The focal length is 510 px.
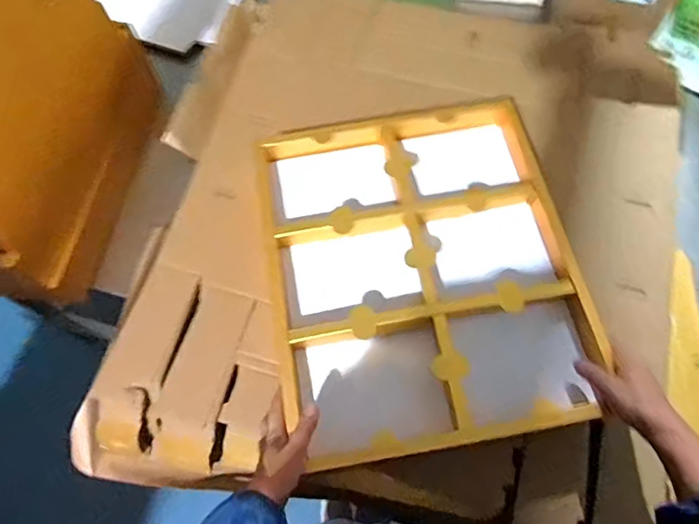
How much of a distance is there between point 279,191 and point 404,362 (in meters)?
0.295

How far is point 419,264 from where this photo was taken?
0.644 m

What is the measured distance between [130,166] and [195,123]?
0.132 meters

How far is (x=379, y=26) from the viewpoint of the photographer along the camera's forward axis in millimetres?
910

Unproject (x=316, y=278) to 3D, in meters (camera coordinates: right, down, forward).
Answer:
(-0.042, 0.022, 0.674)

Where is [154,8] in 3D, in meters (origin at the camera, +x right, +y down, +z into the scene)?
(-0.451, -0.588, 1.195)

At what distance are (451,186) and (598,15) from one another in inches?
18.10

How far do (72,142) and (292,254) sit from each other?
1.257 ft

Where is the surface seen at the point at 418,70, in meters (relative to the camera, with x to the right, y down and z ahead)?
(0.119, -0.330, 0.880)

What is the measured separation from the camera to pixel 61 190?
754 mm

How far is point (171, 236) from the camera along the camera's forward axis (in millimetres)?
765

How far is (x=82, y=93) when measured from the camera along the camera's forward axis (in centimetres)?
76.2

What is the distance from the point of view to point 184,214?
77.6 centimetres

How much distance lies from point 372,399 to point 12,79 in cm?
60.3

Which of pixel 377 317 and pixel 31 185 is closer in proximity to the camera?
pixel 377 317

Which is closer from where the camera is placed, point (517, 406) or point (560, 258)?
point (517, 406)

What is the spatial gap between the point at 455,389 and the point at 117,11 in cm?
113.1

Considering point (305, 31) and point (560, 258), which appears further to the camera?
point (305, 31)

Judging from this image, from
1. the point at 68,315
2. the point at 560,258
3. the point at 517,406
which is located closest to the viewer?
the point at 517,406

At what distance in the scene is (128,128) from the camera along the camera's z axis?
2.824ft

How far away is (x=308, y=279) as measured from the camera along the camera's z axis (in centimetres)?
67.2

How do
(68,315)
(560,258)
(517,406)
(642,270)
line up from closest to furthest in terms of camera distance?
(517,406)
(560,258)
(642,270)
(68,315)

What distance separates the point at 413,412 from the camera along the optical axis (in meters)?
0.624
